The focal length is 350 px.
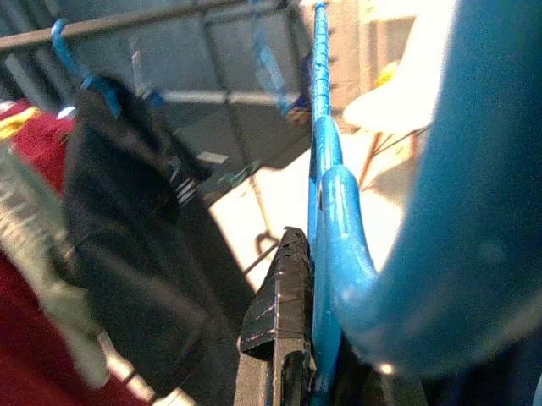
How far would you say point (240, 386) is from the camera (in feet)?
0.219

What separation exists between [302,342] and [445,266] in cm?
2.9

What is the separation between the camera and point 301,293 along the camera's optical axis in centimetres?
7.1

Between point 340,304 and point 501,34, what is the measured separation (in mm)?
48

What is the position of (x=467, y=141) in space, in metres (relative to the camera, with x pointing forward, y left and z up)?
(0.053, -0.030, 0.009)

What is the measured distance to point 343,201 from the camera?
2.52 inches

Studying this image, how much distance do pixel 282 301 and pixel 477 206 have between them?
39 millimetres

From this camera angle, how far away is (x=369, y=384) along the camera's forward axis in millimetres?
64

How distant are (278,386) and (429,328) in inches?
1.11

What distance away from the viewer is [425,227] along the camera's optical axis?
2.16 inches

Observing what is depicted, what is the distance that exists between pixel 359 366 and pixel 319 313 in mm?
12

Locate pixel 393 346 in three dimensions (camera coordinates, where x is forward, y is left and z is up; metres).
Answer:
(0.058, -0.021, -0.024)

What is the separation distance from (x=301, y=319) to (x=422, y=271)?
2.5 centimetres

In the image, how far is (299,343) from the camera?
0.207ft

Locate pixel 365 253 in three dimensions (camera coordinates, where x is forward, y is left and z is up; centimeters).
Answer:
(6.4, -1.8, -1.0)

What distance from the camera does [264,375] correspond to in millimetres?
63

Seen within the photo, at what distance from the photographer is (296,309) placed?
0.068 m

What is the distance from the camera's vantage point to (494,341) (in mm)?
56
